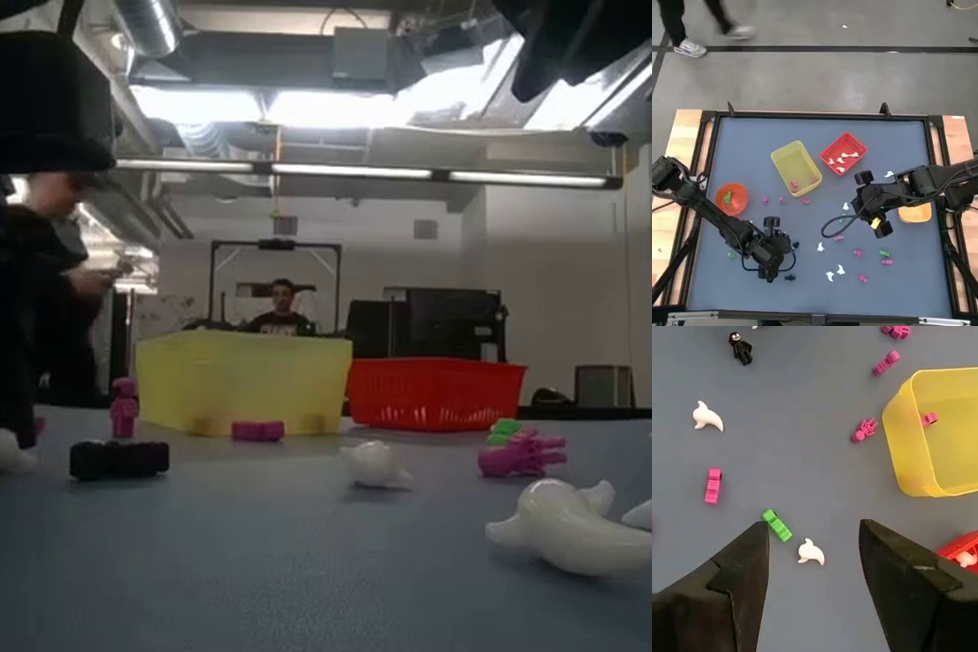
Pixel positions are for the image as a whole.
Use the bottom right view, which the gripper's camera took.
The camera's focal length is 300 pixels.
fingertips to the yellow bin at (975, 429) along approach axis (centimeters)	28.0
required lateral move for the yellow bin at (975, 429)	right
